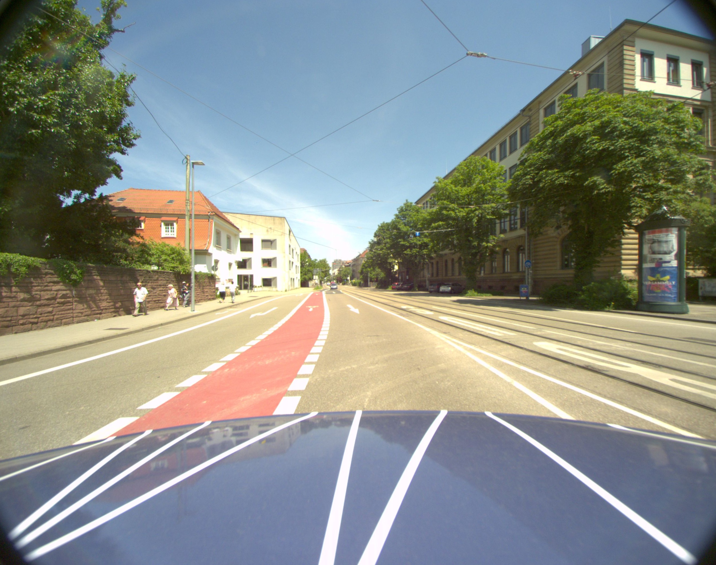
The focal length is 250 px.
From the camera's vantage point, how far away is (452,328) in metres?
9.09

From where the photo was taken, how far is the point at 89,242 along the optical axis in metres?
12.4

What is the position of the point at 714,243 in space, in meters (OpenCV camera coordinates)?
(22.46, -2.66, 15.89)

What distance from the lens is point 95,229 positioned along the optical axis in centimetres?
1435

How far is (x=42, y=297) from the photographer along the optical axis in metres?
8.70

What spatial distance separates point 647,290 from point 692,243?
9867 mm

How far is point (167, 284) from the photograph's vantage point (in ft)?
51.6

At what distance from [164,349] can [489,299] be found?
2323 cm

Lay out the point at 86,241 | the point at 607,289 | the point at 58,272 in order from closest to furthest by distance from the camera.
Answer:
the point at 58,272 < the point at 86,241 < the point at 607,289

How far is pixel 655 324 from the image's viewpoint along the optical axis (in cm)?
1005

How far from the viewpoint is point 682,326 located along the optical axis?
964 cm

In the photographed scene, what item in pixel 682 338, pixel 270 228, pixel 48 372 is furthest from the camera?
pixel 270 228

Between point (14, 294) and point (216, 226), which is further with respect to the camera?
point (216, 226)

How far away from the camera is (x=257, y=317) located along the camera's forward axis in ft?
42.9

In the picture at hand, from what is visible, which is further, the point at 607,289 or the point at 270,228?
the point at 270,228

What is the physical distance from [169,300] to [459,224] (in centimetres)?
2603

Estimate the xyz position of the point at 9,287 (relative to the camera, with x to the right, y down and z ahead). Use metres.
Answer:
(-10.89, 0.07, 7.83)

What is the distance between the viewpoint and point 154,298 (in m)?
14.5

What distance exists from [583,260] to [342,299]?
18.2m

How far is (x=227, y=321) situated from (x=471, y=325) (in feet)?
35.6

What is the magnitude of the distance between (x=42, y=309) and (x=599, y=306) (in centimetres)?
2457

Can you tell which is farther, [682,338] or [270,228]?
[270,228]

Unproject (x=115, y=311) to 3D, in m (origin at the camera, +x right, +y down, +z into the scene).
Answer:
(-11.45, 1.24, 11.78)
